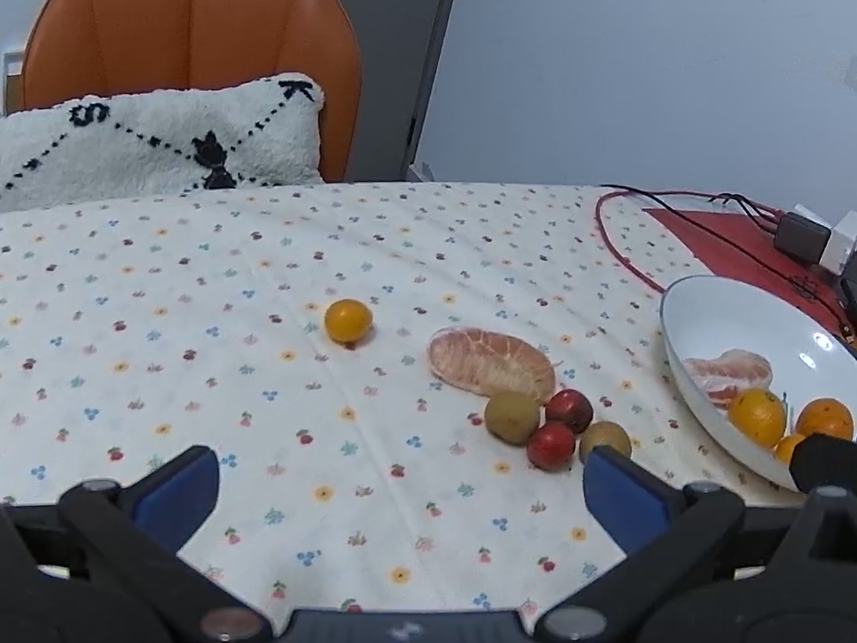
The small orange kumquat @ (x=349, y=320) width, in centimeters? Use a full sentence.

For the small orange kumquat @ (x=349, y=320), the width is 2.8 centimeters.

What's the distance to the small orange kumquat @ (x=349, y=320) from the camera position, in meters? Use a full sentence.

From the lens, the small orange kumquat @ (x=349, y=320) is about 0.319 meters away.

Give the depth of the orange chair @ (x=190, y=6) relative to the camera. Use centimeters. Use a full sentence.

The orange chair @ (x=190, y=6) appears at a camera distance of 71.4 centimeters.

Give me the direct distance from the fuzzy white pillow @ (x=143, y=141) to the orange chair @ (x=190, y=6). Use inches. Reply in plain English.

Straight-line distance, the fuzzy white pillow @ (x=143, y=141) to the orange chair @ (x=190, y=6): 9.6 inches.

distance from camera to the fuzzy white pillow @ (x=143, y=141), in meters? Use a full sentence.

The distance from the camera to the fuzzy white pillow @ (x=143, y=141) is 0.631 meters.

